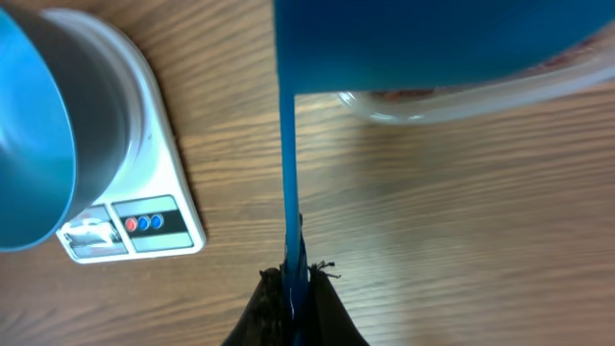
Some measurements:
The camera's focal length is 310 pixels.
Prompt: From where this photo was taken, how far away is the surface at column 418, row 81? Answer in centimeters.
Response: roughly 20.7 centimeters

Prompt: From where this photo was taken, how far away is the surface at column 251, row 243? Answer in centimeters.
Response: roughly 28.9 centimeters

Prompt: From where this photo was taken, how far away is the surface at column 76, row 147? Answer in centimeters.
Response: roughly 17.6 centimeters

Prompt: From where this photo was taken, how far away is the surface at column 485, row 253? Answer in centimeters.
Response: roughly 24.9 centimeters

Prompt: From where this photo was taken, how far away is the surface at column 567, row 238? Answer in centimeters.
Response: roughly 23.4 centimeters

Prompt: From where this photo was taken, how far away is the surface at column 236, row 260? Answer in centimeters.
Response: roughly 29.8 centimeters

